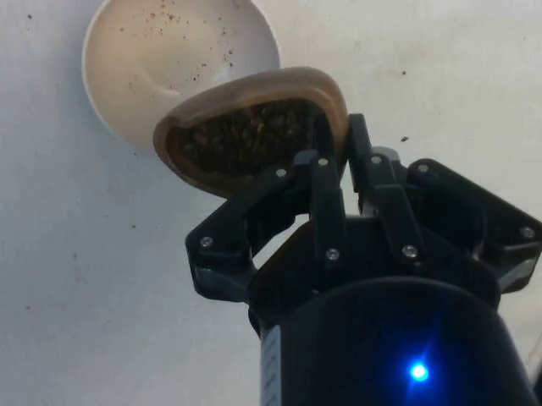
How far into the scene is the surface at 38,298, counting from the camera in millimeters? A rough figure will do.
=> 461 millimeters.
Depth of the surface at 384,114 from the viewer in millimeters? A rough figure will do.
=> 410 millimeters.
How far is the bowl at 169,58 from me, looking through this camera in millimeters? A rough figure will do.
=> 356 millimeters.
